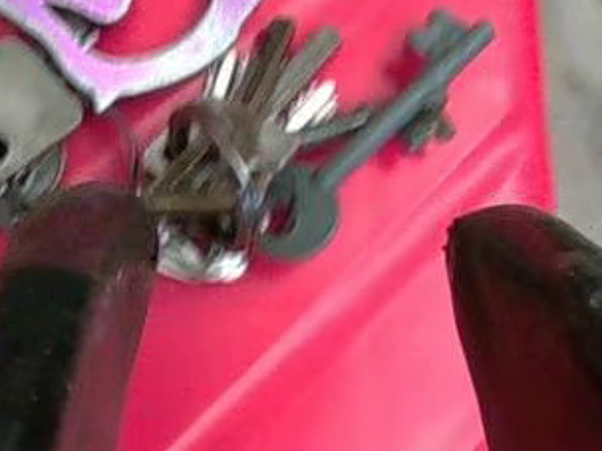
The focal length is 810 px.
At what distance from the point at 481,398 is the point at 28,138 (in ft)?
0.286

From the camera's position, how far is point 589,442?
0.218ft

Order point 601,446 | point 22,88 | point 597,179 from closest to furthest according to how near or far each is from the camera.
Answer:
1. point 601,446
2. point 22,88
3. point 597,179

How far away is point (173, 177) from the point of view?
141 mm

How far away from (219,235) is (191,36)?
0.131ft

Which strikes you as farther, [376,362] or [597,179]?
[597,179]

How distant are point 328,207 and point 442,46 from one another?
1.66 inches

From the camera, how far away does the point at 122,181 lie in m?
0.156

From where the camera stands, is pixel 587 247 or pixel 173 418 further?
pixel 173 418

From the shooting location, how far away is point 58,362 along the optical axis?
0.061 m

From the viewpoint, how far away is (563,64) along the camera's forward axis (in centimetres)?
69.1

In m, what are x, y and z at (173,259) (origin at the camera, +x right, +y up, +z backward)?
(-0.023, -0.006, -0.144)

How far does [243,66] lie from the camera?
157mm

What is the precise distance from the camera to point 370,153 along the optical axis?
15.4 cm

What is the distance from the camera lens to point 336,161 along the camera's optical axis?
0.497 feet

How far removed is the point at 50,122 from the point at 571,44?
0.638 metres

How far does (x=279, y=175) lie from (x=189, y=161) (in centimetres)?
1.8

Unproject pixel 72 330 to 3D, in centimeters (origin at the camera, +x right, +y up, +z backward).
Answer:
(-1.8, -0.8, -6.4)

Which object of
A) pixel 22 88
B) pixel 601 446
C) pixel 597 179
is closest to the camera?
pixel 601 446

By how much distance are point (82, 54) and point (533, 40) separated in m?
0.095

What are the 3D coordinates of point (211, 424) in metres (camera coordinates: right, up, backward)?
(-0.016, -0.035, -0.144)

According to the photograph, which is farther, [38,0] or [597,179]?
[597,179]

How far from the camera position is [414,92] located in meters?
0.156
